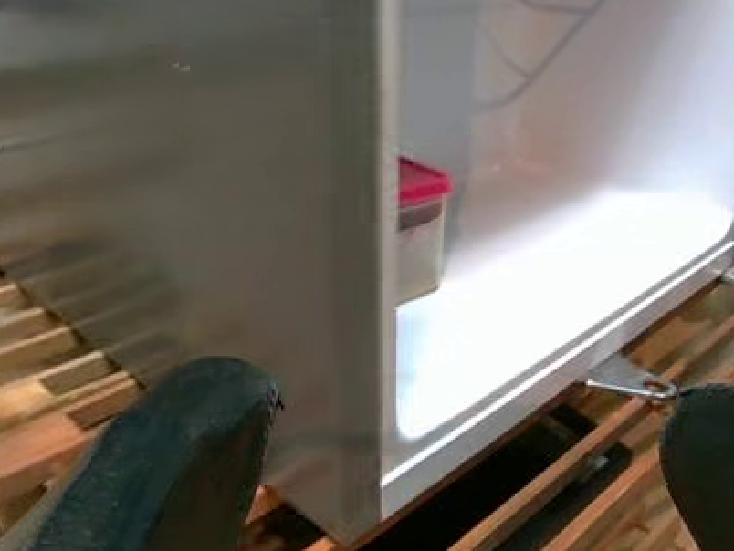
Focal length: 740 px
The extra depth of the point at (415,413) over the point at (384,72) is 116mm.
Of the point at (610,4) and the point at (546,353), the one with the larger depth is the point at (610,4).
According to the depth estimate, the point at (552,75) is 603mm from the camera.
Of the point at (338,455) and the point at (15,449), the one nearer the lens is the point at (338,455).
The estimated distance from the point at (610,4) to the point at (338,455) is 422mm.
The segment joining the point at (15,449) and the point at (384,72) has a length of 260mm.
